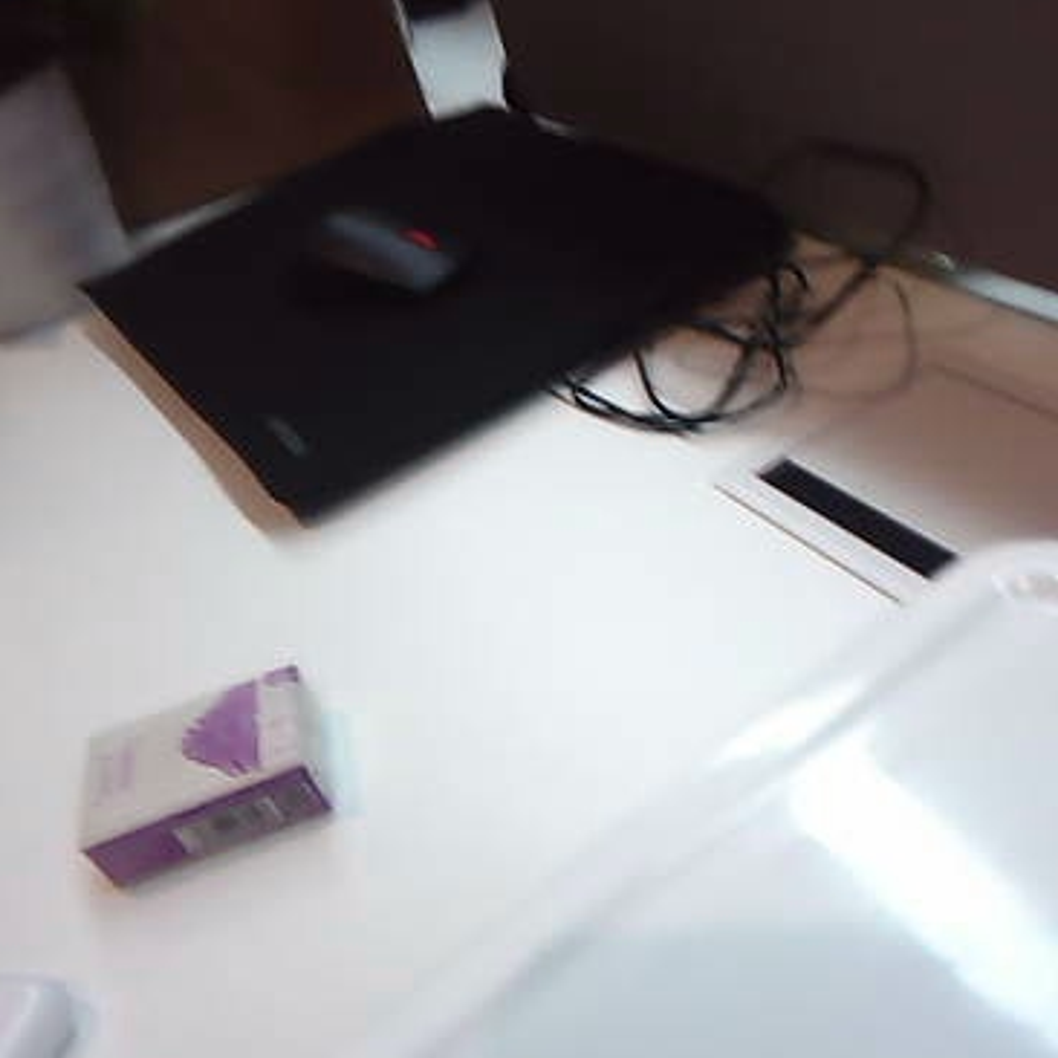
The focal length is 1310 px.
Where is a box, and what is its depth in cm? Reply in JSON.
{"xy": [203, 779], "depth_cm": 42.5}
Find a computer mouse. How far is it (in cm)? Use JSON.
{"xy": [357, 244], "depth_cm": 68.5}
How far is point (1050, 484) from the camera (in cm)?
47.0
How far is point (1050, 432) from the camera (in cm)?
49.4
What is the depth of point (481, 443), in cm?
59.2
